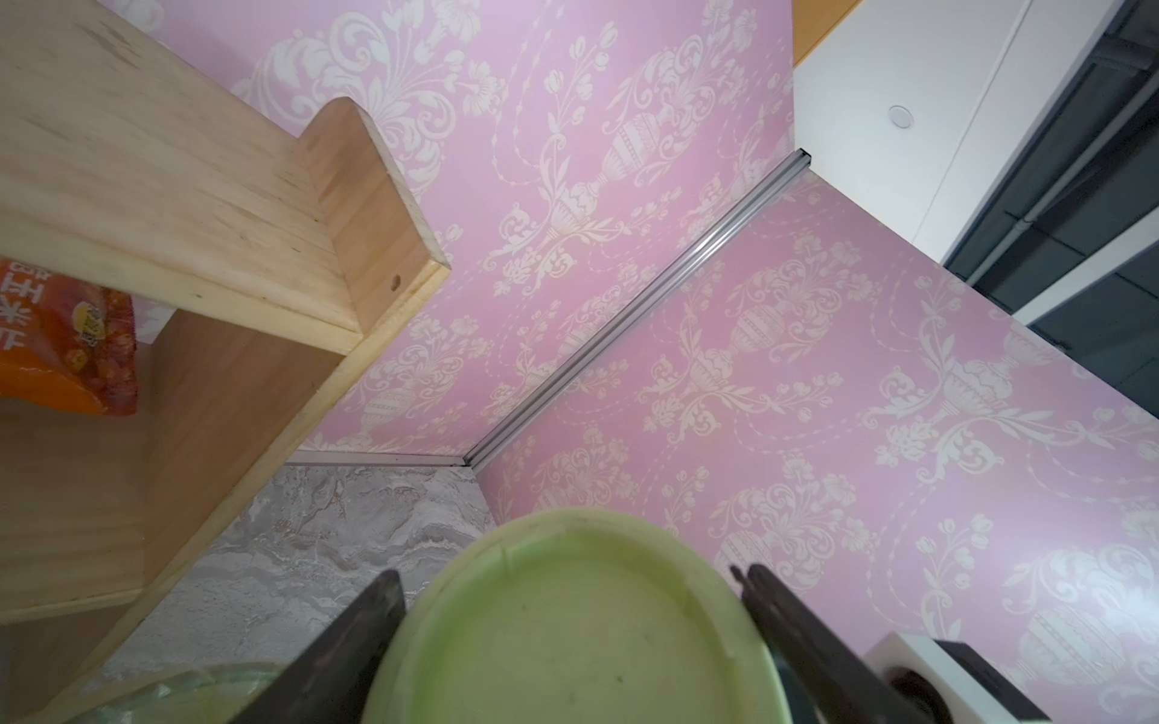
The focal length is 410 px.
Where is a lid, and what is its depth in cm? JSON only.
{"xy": [577, 619], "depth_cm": 8.3}
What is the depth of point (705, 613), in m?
0.080
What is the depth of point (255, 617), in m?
0.458
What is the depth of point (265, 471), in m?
0.225
